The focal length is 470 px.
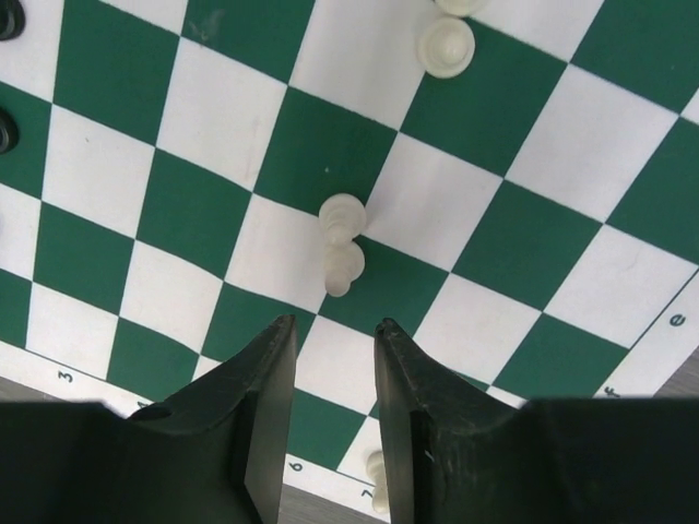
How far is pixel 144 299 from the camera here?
185 millimetres

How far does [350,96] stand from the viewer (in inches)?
5.76

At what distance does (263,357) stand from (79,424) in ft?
0.228

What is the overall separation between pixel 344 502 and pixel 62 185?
18.3 centimetres

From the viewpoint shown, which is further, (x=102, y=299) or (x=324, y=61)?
(x=102, y=299)

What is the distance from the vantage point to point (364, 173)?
0.511 feet

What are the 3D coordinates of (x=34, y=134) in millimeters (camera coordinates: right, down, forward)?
(-109, -44, 161)

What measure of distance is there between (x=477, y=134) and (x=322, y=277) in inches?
2.83

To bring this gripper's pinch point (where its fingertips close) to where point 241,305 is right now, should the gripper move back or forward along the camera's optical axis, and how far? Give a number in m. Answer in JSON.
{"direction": "forward", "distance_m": 0.032}

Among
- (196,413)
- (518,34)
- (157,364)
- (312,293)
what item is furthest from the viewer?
(157,364)

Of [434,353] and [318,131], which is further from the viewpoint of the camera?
[434,353]

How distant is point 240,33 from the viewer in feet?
0.465

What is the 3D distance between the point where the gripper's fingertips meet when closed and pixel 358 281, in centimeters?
2.8

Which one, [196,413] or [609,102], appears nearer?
[196,413]

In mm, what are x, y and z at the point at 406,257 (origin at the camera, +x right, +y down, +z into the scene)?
(20, -2, 167)

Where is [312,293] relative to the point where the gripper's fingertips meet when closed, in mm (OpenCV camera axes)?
(-8, -8, 27)

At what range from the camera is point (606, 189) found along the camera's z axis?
0.151 metres

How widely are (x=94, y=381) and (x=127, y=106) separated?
0.404 ft

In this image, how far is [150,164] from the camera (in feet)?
0.530

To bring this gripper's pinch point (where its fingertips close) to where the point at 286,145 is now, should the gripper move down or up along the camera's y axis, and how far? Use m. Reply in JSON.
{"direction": "up", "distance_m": 0.058}

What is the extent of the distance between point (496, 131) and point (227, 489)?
4.98 inches

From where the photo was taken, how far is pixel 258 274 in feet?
0.574

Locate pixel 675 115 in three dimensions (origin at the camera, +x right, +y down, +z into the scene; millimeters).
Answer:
(96, -43, 140)

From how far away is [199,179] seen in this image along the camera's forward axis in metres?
0.162

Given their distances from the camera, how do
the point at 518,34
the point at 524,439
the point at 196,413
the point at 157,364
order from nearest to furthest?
1. the point at 524,439
2. the point at 196,413
3. the point at 518,34
4. the point at 157,364

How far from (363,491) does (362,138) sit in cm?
16.2

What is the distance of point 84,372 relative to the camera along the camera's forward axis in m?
0.204
